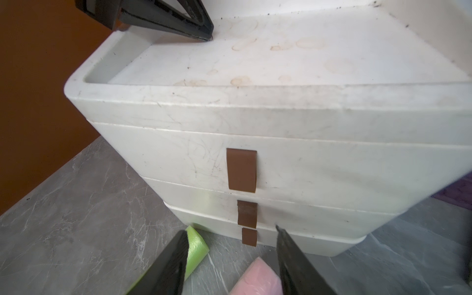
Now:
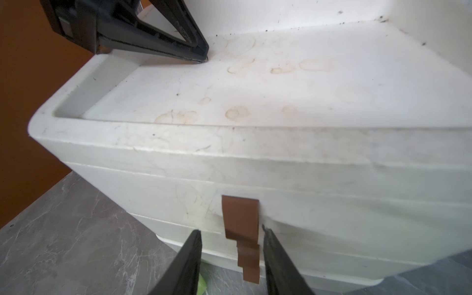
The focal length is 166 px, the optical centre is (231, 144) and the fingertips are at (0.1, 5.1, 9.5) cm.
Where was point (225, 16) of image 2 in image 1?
[231, 1]
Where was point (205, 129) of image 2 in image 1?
[215, 88]
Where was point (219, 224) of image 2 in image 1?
[222, 181]
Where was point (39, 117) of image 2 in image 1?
[72, 82]
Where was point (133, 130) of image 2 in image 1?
[156, 90]
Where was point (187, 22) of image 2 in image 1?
[195, 2]
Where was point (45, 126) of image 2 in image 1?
[79, 89]
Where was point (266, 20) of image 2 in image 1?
[269, 4]
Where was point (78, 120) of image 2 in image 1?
[107, 84]
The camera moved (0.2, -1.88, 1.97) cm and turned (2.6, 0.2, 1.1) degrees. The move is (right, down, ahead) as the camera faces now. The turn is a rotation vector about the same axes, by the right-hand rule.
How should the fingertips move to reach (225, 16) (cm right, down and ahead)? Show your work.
Match in image 1: (231, 1)
Lens distortion: small
With the camera's turn undone = (231, 1) rotated by (-2.6, -0.2, -1.1) degrees = (228, 14)
Disparity in x = 228 - 225 = 3 px, too small to triangulate
Estimated depth ≈ 18.8 cm
Right of the camera ≈ -0.6 cm
Down from the camera ≈ -13.5 cm
From the fingertips = (right, down, depth) - fingertips = (-0.6, -13.5, 18.8) - (0.1, 5.1, 9.5) = (-0.7, -18.6, 9.3) cm
Would the fingertips close on that exact spot? no
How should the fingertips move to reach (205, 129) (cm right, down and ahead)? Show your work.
Match in image 1: (215, 88)
Lens distortion: small, but non-square pixels can throw off triangulation
Estimated depth ≈ 7.6 cm
Right of the camera = (x - centre x) · depth / focal length = (205 - 231) · 7.6 / 166 = -1.2 cm
Down from the camera = (y - centre y) · depth / focal length = (129 - 144) · 7.6 / 166 = -0.7 cm
From the fingertips = (right, down, depth) - fingertips = (-1.2, -0.7, 7.6) - (0.1, 5.1, 9.5) = (-1.3, -5.8, -1.9) cm
Would the fingertips close on that exact spot? no
